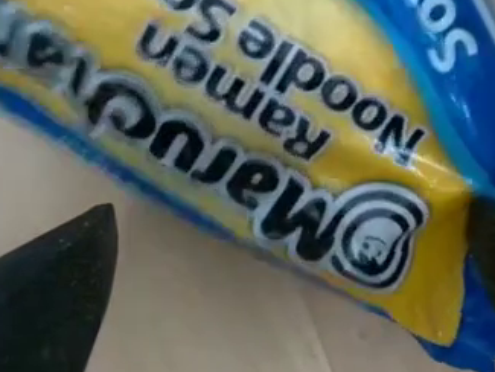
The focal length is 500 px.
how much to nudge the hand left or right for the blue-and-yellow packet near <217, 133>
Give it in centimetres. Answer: 1.6 centimetres left
